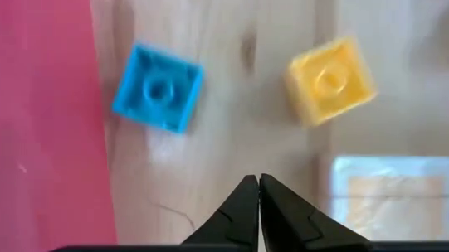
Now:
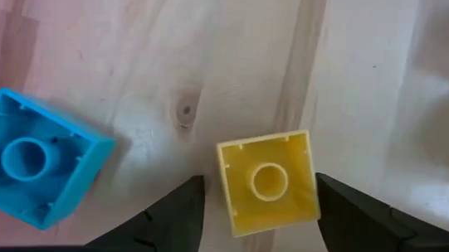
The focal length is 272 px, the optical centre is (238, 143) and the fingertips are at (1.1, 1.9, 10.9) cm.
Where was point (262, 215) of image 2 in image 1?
[328, 108]
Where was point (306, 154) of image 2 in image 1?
[355, 53]
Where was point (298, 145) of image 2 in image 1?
[347, 48]
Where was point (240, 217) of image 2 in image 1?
[318, 108]
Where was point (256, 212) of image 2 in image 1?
[323, 107]
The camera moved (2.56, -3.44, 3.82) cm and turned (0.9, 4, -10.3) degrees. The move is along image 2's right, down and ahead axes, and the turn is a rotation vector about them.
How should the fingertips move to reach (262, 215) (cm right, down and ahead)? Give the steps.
In image 1: (328, 108)
Lens distortion: small
Corrected for the turn = (328, 108) rotated by (-0.9, -4, 10.3) degrees = (312, 128)
Parallax in y = 128 - 215 = -87 px
Pixels from centre = 128 - 143 = -15 px
Depth = (focal length * move down - pixels from centre * move ahead) / parallax = (272 * (-3.44) - (-15) * 3.82) / (-87) = (-935.68 - (-57.3)) / (-87) = -878.38 / (-87) = 10.1 cm
Right of the camera = (x - centre x) * depth / focal length = (262 - 238) * 10.1 / 272 = 0.9 cm
Down from the camera = (y - centre y) * depth / focal length = (215 - 143) * 10.1 / 272 = 2.7 cm
Offset = (right, down, depth) - fingertips = (0.9, 2.7, 10.1) - (1.1, 1.9, 10.9) = (-0.2, 0.8, -0.8) cm
If I closed now, would that point be between the fingertips? yes
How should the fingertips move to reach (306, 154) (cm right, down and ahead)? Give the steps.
In image 1: (355, 53)
Lens distortion: small
Corrected for the turn = (355, 53) rotated by (-0.9, -4, 10.3) degrees = (346, 80)
Parallax in y = 80 - 154 = -74 px
Pixels from centre = 80 - 143 = -63 px
Depth = (focal length * move down - pixels from centre * move ahead) / parallax = (272 * (-3.44) - (-63) * 3.82) / (-74) = (-935.68 - (-240.66)) / (-74) = -695.02 / (-74) = 9.4 cm
Right of the camera = (x - centre x) * depth / focal length = (306 - 238) * 9.4 / 272 = 2.4 cm
Down from the camera = (y - centre y) * depth / focal length = (154 - 143) * 9.4 / 272 = 0.4 cm
Offset = (right, down, depth) - fingertips = (2.4, 0.4, 9.4) - (1.1, 1.9, 10.9) = (1.3, -1.5, -1.5) cm
If I closed now, would that point be between the fingertips? no
